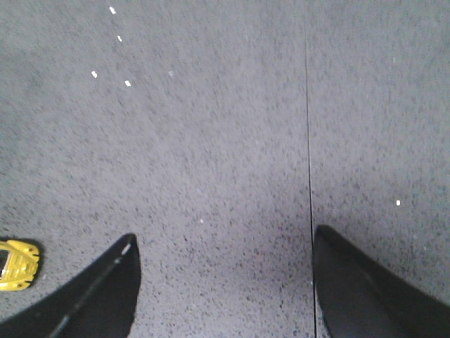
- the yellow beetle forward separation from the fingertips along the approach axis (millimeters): 181
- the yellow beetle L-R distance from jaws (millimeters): left by 199
